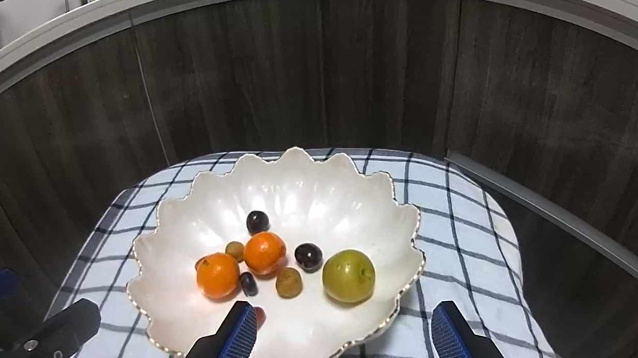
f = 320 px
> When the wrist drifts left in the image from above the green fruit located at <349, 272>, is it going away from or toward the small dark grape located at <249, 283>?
toward
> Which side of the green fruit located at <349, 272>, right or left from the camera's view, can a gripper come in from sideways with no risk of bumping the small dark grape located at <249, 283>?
right
